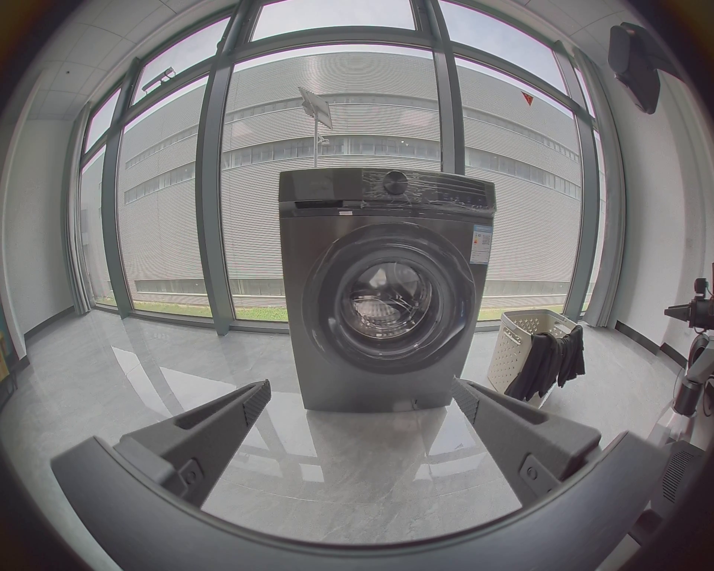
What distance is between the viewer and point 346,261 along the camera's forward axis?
491mm

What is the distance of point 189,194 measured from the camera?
1.019 m

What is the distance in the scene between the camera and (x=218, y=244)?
108.4cm

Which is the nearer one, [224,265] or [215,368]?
[215,368]

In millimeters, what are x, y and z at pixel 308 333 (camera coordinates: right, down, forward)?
(-134, 134, 520)

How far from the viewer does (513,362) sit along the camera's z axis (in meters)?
0.625

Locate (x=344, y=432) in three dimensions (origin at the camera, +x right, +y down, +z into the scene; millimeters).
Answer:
(-44, 532, 589)

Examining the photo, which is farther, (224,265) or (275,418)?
(224,265)

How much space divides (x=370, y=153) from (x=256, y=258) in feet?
3.118

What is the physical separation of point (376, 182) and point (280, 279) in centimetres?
97.3

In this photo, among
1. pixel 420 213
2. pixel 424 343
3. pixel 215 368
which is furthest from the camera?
pixel 215 368

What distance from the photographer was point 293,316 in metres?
0.538

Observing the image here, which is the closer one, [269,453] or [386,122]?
[269,453]

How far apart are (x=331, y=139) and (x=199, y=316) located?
63.60 inches

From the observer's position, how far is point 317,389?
0.622 meters

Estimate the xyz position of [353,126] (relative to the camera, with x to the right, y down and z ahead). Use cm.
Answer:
(-1.5, -91.4, 91.5)

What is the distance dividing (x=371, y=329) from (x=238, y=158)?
1295mm

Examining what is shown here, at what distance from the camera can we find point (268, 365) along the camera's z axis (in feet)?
3.027

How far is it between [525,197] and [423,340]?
133.5 centimetres

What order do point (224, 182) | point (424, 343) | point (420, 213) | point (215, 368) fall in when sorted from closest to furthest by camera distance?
point (420, 213)
point (424, 343)
point (215, 368)
point (224, 182)

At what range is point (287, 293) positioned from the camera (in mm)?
519

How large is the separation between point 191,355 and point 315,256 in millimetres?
1118

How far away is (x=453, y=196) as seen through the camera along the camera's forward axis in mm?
430
